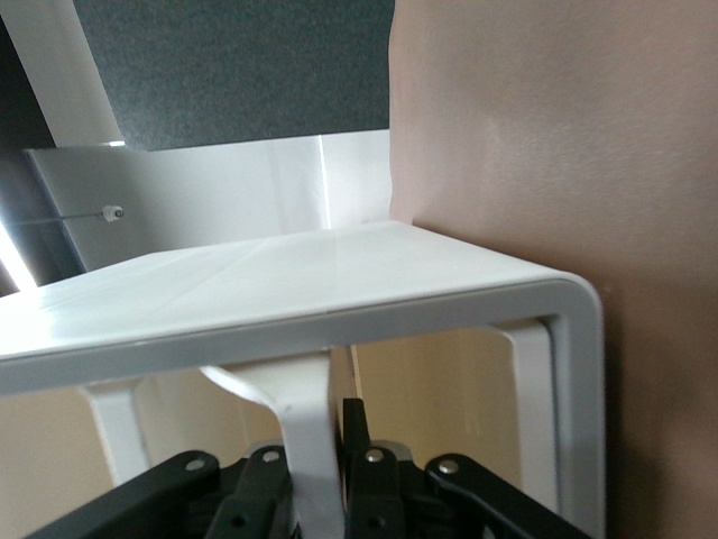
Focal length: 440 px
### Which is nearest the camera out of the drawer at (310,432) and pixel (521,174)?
The drawer at (310,432)

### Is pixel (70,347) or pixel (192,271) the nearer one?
Pixel (70,347)

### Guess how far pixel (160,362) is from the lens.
12.5 cm

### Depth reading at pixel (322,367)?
12.6 cm

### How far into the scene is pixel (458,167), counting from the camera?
28.6 cm

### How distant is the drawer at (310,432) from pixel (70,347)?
7.6 cm

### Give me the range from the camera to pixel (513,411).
14.8 cm

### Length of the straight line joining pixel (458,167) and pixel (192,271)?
18.1 cm

